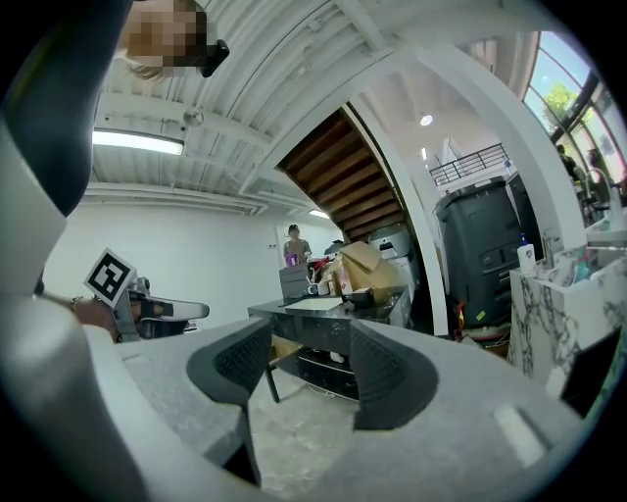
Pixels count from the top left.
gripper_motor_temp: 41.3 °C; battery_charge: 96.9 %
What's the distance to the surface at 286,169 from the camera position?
2.14 m
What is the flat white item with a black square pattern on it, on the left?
It is a square marker tag, like those used for visual tracking.
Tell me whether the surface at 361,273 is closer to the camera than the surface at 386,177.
Yes
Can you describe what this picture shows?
A fisheye view past two dark gripper fingers shows a white-walled room with a cluttered dark table, a person standing behind it, a staircase seen from below, and a large dark bin on the right.
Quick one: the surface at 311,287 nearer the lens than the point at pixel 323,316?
No
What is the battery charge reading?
The battery charge reads 96.9 %.
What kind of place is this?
An indoor workshop-like room
